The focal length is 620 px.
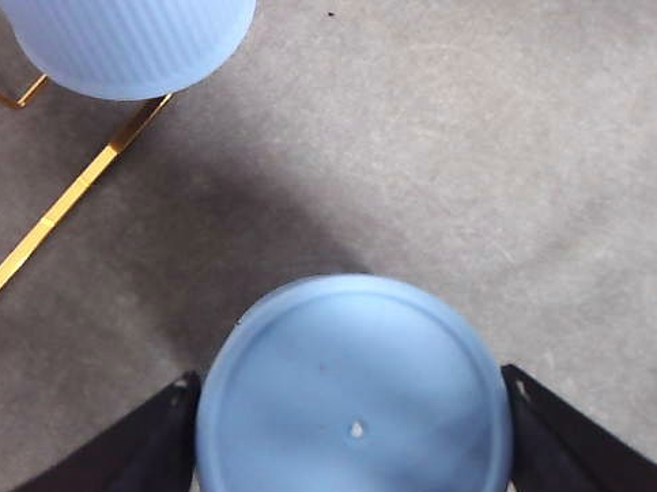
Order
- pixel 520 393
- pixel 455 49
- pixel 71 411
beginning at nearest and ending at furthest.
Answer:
1. pixel 520 393
2. pixel 71 411
3. pixel 455 49

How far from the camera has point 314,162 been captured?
0.819 feet

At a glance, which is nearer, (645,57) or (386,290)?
(386,290)

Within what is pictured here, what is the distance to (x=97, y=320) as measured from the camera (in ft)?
0.772

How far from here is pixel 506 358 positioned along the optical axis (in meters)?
0.239

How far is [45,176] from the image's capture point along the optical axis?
0.244m

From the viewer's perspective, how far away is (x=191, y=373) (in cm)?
12.3

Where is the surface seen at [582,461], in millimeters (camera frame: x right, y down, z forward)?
(35, 30, 85)

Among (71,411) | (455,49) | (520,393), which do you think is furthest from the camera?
(455,49)

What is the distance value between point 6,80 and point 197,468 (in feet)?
0.671

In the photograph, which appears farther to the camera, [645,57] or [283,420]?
[645,57]

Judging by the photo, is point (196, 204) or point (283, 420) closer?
point (283, 420)

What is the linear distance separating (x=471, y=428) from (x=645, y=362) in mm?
168

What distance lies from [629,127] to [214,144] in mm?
174

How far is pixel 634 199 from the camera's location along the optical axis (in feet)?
0.828

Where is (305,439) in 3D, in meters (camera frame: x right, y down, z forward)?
(-0.004, 0.034, 0.108)

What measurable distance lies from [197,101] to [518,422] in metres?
0.191

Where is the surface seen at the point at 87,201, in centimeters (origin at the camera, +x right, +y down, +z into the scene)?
(-9.3, -1.7, 24.3)

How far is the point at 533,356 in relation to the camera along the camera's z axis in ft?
0.785

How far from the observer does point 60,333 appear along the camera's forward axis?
23.4 centimetres

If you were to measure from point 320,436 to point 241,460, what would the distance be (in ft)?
0.046

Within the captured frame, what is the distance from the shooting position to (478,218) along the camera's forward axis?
0.815 ft

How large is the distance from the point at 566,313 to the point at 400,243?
71mm
